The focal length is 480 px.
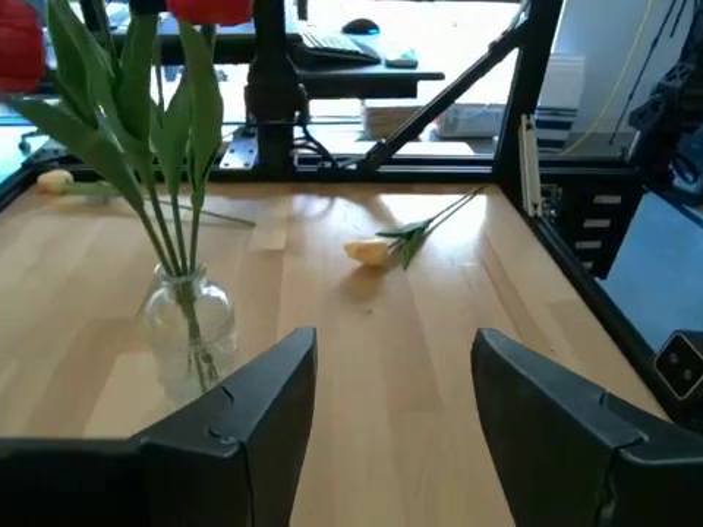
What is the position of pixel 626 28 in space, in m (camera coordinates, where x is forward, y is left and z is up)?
(3.136, -1.810, 1.550)

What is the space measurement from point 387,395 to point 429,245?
0.842 feet

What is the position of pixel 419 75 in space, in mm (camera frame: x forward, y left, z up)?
(1107, -158, 438)

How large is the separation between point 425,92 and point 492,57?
49.0cm

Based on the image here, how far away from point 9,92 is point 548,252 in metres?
0.591

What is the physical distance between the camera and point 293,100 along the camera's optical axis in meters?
0.680

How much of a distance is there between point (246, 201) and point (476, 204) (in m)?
0.339

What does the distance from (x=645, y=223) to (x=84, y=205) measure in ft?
9.247

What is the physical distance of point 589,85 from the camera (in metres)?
3.306

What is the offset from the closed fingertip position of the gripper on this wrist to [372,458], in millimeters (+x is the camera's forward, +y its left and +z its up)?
(246, -8, -127)

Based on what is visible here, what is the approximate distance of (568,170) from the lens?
77.9 centimetres

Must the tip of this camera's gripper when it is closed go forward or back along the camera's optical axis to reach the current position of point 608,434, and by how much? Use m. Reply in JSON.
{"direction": "back", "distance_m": 0.048}

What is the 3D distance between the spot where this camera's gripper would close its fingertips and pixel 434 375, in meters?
0.334

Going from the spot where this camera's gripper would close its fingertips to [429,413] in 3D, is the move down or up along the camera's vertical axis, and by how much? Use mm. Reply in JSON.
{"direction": "down", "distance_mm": 104}

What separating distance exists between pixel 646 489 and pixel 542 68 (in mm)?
725

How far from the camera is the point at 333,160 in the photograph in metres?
0.747

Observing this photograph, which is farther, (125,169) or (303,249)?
(303,249)

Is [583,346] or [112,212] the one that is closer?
[583,346]

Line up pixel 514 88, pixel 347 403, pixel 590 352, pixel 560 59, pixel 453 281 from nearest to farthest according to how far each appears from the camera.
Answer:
pixel 347 403 < pixel 590 352 < pixel 453 281 < pixel 514 88 < pixel 560 59

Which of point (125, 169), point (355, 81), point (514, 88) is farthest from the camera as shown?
point (355, 81)

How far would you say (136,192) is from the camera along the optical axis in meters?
0.249

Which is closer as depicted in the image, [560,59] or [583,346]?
[583,346]

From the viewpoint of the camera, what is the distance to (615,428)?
0.207ft

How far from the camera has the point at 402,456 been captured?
1.178ft

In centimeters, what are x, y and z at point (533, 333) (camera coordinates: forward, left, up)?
(48.1, -18.5, -7.0)

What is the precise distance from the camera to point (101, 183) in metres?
0.674

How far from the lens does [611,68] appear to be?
326.4cm
